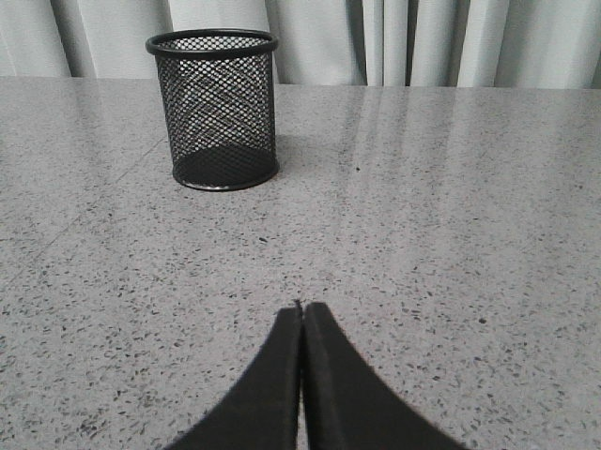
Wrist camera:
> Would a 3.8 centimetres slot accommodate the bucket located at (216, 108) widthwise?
no
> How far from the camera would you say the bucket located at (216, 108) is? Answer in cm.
31.4
